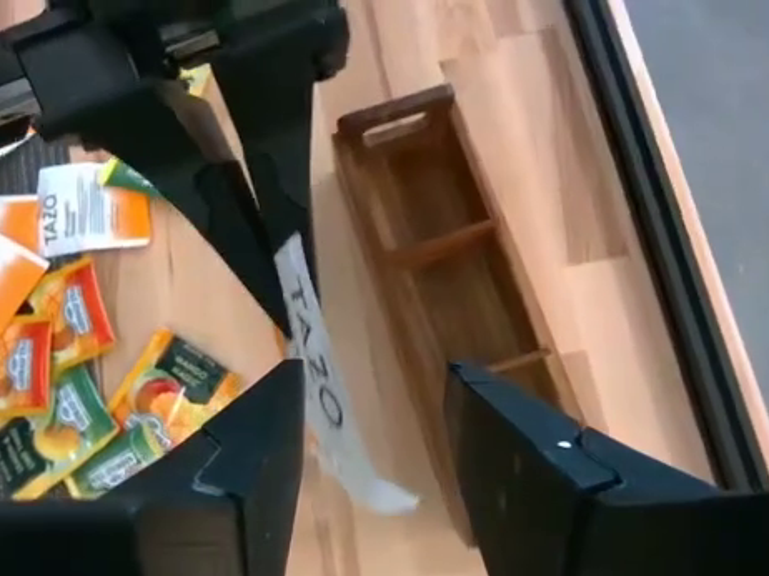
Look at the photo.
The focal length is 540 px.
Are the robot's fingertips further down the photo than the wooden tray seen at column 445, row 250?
Yes

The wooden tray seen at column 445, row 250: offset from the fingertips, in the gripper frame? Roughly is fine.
6 centimeters right, 3 centimeters down and 22 centimeters forward

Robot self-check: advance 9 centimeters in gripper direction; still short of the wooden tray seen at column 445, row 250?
Yes

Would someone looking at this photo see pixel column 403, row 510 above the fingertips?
No

